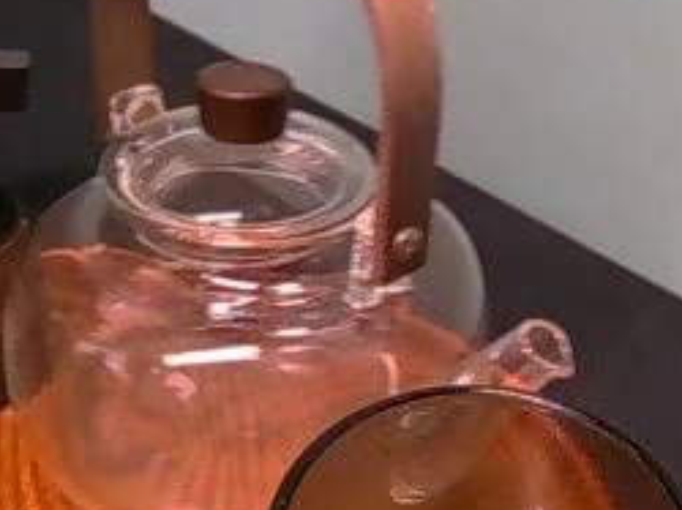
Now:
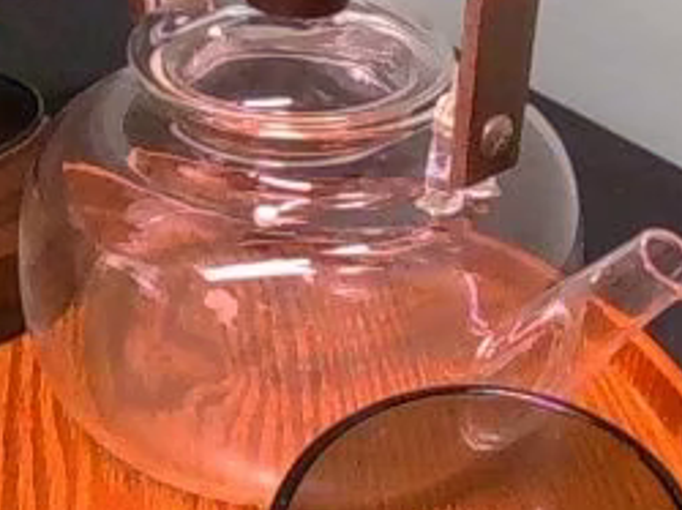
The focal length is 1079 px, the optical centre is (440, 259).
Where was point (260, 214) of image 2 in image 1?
[214, 309]
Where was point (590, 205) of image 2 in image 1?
[496, 282]
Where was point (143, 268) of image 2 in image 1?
[112, 353]
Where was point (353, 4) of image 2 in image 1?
[289, 127]
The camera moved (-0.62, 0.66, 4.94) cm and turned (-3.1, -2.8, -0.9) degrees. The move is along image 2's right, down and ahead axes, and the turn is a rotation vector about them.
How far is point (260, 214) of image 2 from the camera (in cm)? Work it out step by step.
Match in image 1: (214, 309)
Lens distortion: small
Without the rotation = (214, 309) rotated by (3.1, 2.8, 0.9) degrees = (268, 247)
Parallax in y = 247 - 214 = 33 px
Pixels from centre = 247 - 259 = -12 px
Depth = (focal length * move down - pixels from centre * move ahead) / parallax = (1079 * 0.66 - (-12) * 4.94) / 33 = (712.14 - (-59.28)) / 33 = 771.42 / 33 = 23.4 cm
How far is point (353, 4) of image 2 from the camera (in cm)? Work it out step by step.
Match in image 1: (289, 127)
Lens distortion: small
Without the rotation = (289, 127) rotated by (3.1, 2.8, 0.9) degrees = (344, 66)
Parallax in y = 66 - 4 = 62 px
Pixels from centre = 66 - 259 = -193 px
Depth = (focal length * move down - pixels from centre * move ahead) / parallax = (1079 * 0.66 - (-193) * 4.94) / 62 = (712.14 - (-953.42)) / 62 = 1665.56 / 62 = 26.9 cm
